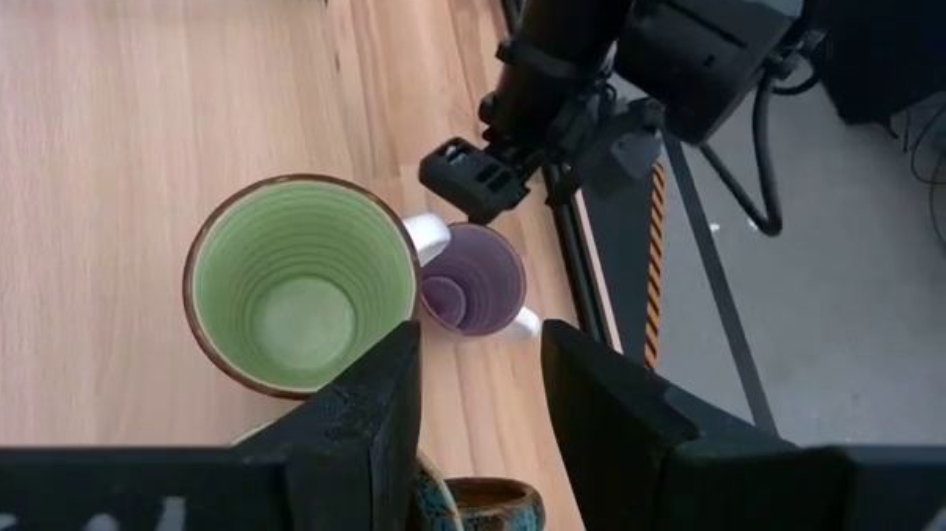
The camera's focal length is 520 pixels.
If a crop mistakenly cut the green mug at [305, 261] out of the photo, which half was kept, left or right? right
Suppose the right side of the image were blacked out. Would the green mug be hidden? no
